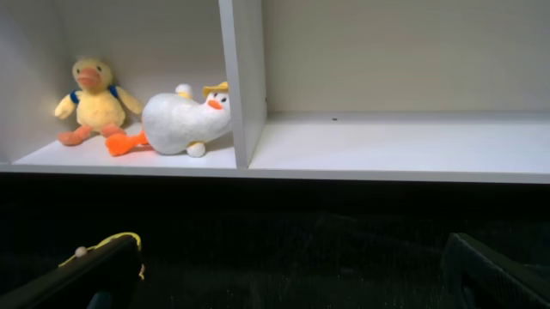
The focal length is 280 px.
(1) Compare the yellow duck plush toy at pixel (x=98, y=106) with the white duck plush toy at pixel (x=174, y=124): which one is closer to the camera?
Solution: The white duck plush toy.
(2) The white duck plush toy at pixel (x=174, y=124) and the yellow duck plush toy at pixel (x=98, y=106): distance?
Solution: 16.9 centimetres.
